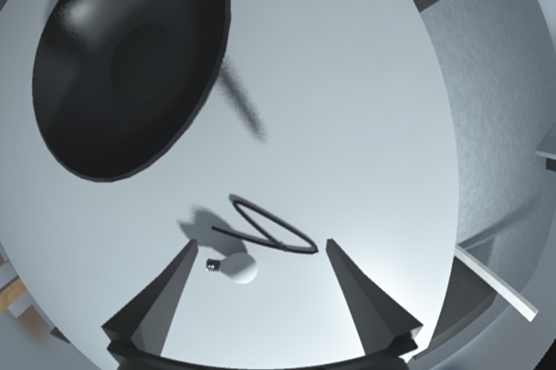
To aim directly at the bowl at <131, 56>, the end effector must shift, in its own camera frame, up.
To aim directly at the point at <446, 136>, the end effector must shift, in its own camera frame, up.
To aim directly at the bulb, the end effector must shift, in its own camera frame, down.
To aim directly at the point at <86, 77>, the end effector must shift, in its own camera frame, up.
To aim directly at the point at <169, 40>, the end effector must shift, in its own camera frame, up.
